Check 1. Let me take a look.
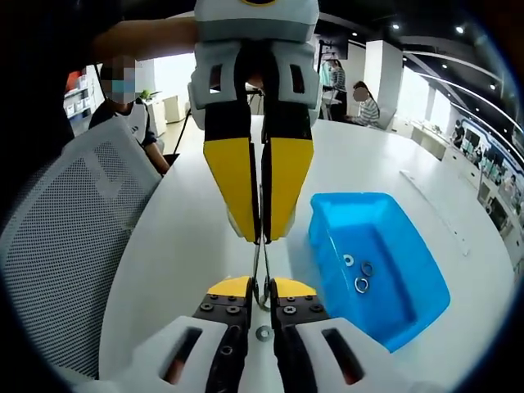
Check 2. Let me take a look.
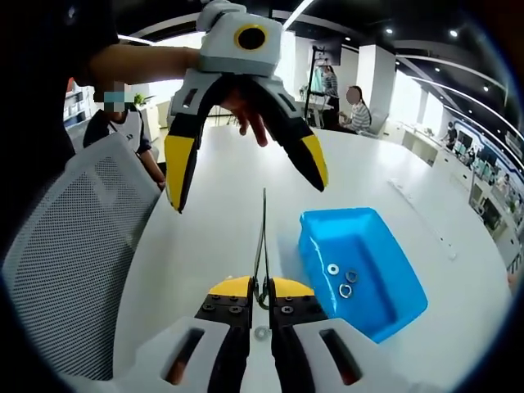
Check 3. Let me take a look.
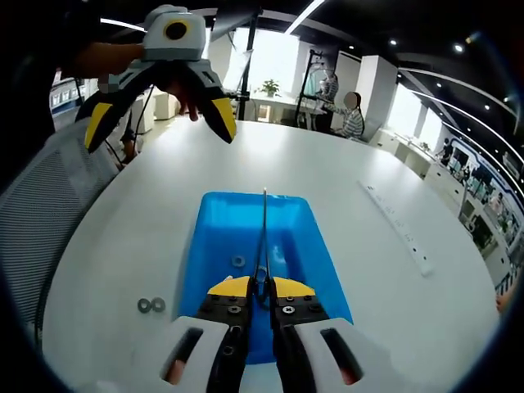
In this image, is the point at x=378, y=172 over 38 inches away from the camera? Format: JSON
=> {"result": false}
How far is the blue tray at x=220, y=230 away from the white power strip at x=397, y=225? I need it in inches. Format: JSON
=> {"result_in": 13.4}
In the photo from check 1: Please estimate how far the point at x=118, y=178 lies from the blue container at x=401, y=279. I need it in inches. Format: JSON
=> {"result_in": 16.5}
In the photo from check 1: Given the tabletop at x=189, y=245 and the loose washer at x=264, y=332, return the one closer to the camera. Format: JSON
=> {"result": "loose washer"}
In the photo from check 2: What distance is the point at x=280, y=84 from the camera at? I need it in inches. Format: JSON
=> {"result_in": 6.0}
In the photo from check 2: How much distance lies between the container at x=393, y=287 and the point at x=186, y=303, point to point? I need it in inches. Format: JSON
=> {"result_in": 9.9}
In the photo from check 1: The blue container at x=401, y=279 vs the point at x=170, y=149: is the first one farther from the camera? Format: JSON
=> {"result": false}
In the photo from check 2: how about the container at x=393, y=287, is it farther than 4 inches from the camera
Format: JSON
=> {"result": true}
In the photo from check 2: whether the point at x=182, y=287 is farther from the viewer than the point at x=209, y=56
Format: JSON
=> {"result": true}
